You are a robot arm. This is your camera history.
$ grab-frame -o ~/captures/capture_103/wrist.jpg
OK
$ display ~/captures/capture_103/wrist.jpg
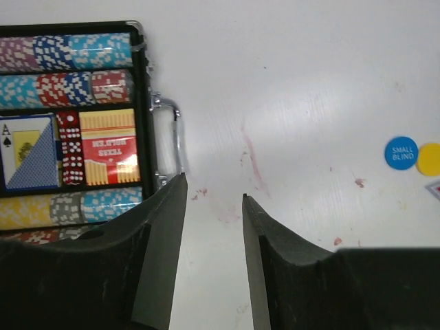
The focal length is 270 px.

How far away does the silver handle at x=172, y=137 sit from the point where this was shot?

36.3 cm

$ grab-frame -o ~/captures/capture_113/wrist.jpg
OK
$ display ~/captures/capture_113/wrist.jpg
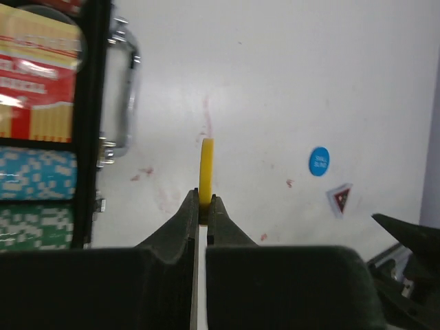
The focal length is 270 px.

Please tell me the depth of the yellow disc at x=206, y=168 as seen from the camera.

13.2 cm

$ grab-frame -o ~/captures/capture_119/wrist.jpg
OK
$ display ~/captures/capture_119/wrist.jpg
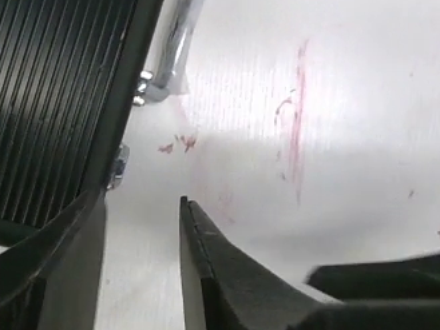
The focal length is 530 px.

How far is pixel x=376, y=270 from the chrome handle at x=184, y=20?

17.8 cm

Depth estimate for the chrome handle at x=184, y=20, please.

31.8 cm

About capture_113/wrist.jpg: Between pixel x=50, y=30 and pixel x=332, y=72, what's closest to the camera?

pixel x=50, y=30

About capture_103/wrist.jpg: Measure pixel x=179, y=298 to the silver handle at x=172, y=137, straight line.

22.5 cm

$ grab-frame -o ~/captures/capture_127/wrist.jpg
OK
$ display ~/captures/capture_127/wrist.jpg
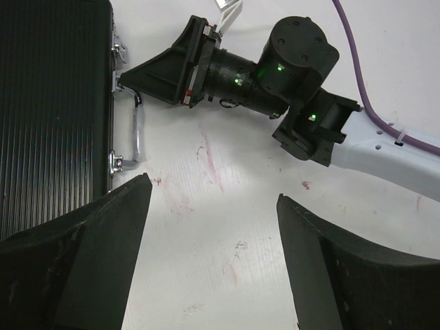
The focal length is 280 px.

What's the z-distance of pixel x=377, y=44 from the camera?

51.8 cm

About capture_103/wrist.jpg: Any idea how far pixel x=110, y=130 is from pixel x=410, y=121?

42.2 cm

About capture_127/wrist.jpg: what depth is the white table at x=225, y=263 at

38.5 cm

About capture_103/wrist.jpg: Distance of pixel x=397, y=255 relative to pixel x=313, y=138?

37.0 cm

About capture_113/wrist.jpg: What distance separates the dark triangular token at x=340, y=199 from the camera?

50.2 cm

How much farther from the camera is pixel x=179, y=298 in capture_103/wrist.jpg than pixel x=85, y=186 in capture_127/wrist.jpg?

8.4 cm

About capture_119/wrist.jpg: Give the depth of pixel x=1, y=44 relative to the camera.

22.7 cm

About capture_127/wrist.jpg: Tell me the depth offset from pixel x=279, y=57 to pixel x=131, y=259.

-13.4 cm

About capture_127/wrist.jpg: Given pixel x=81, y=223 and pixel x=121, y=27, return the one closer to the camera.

pixel x=81, y=223

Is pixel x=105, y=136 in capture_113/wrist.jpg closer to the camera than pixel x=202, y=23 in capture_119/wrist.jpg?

yes

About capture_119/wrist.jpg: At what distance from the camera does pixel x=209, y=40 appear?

33.8 cm

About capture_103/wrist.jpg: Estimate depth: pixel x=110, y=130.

33.1 cm

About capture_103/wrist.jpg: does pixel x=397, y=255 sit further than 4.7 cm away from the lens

no

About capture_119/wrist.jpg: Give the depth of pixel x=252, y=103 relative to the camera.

35.4 cm

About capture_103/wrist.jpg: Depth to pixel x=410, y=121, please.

39.5 cm

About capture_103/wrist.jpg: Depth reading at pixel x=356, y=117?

38.8 cm

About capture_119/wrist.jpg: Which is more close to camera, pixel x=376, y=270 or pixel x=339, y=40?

pixel x=376, y=270

